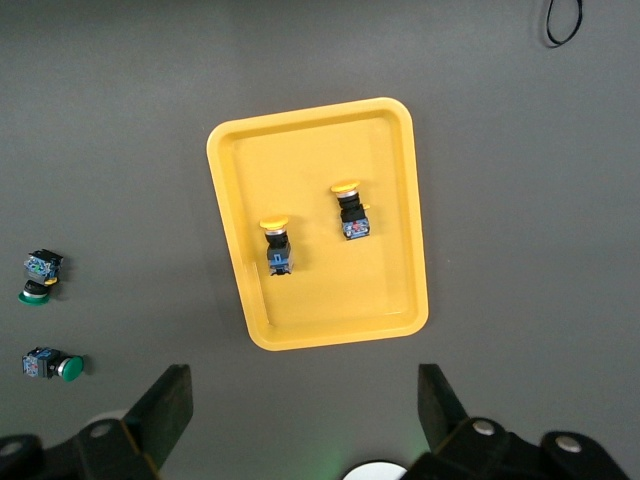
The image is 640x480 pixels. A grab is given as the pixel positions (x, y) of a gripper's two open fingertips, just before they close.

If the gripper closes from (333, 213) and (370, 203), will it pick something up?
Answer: Yes

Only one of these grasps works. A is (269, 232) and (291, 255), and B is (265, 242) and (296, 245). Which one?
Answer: B

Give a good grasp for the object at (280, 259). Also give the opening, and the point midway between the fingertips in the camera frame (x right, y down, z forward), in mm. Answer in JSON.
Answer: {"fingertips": [[262, 245], [297, 240]], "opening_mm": 51, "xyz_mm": [-61, 2, 554]}

